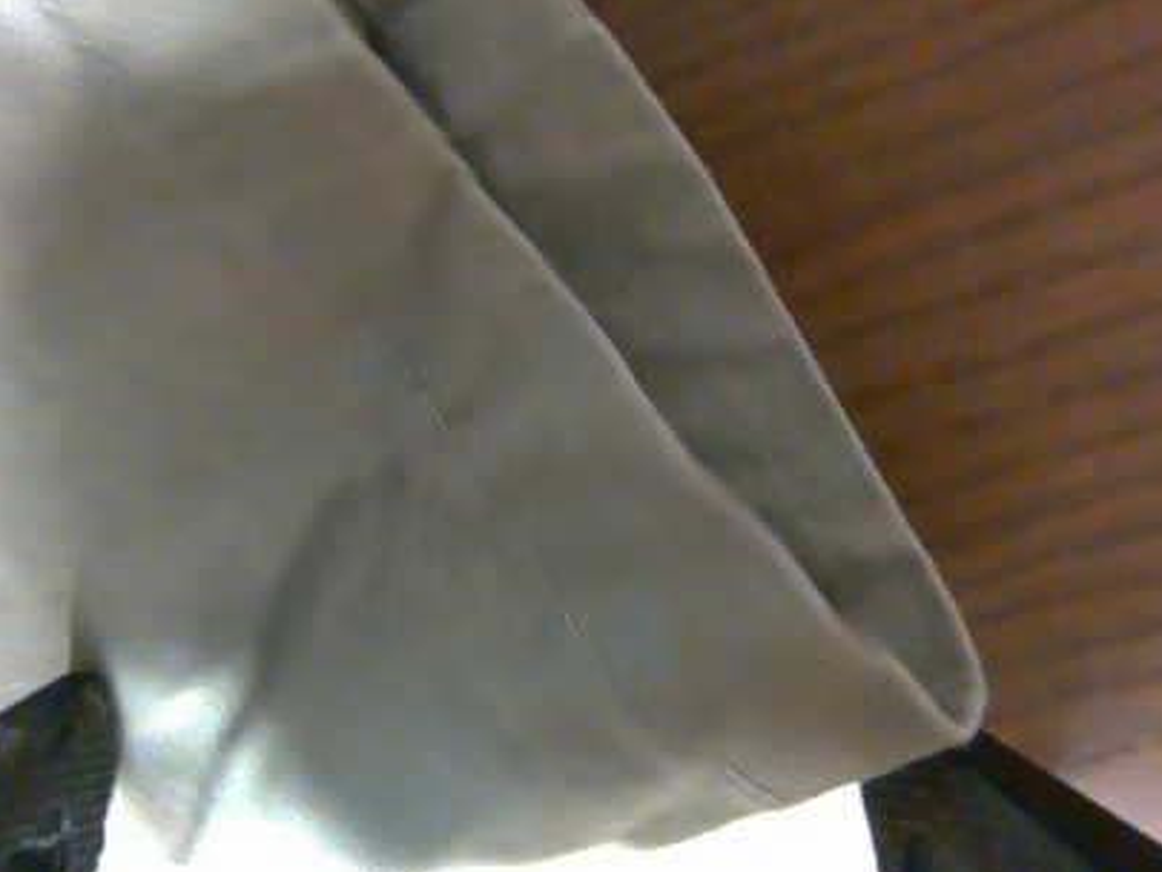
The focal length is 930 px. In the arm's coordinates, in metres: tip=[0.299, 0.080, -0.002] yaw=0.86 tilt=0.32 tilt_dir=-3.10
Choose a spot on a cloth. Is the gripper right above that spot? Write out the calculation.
Cloth: pixel (213, 359)
Spot straight below the gripper: (504, 713)
Gap right in the image ~ -0.033 m
Gap up in the image ~ 0.039 m
Image right, in the arm's axes = (cos(yaw), sin(yaw)) = (cos(0.86), sin(0.86)) = (0.652, 0.758)
Image up, in the arm's axes = (-sin(yaw), cos(yaw)) = (-0.758, 0.652)
Move = gap right * image right + gap up * image up = -0.033 * (0.652, 0.758) + 0.039 * (-0.758, 0.652) = (-0.051, 0.000) m
Target = tip + move = (0.299, 0.080) + (-0.051, 0.000) = (0.248, 0.080) m
Distance to move = sqrt((-0.051)**2 + 0.000**2) = 0.051 m
Lined up (within 0.02 m)? 0.051 >= 0.02, so no
